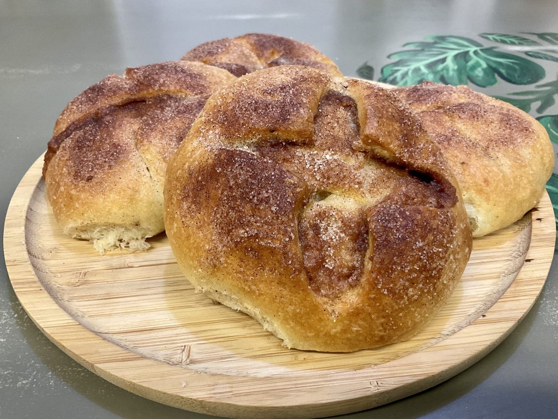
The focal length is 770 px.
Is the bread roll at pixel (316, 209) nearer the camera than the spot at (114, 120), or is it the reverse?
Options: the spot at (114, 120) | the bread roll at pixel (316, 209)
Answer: the bread roll at pixel (316, 209)
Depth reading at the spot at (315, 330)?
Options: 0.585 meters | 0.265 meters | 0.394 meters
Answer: 0.265 meters
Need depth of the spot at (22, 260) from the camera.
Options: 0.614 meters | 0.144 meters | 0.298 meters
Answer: 0.298 meters
